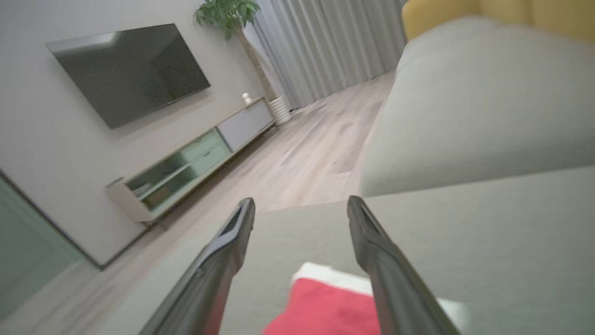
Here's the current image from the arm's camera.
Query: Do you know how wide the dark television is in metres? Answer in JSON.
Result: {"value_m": 0.73}
